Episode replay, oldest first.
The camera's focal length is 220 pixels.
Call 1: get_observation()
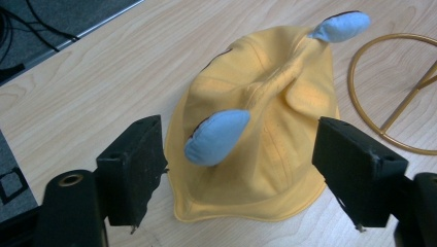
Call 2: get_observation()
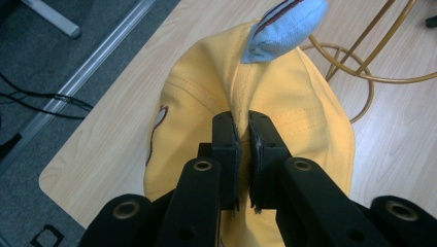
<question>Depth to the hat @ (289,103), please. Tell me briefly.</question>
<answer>14.1 cm.</answer>
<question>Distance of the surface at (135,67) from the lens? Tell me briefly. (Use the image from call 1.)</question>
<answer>Looks like 29.3 cm.</answer>
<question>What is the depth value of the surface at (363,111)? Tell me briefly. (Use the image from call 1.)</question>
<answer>Roughly 25.9 cm from the viewpoint.</answer>
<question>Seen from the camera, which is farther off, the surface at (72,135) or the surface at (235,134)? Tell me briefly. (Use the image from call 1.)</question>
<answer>My answer is the surface at (72,135).</answer>
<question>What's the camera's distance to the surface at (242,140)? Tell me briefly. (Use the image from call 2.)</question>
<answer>It's about 9.6 cm away.</answer>
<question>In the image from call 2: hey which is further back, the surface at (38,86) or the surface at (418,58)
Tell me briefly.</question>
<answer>The surface at (38,86), I'd say.</answer>
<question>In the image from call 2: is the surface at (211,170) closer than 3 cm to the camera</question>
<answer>no</answer>
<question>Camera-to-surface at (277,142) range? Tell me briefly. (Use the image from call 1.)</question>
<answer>It's roughly 17.6 cm from the lens.</answer>
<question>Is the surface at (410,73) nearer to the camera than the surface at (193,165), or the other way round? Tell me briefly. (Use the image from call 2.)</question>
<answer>The surface at (193,165) is closest.</answer>
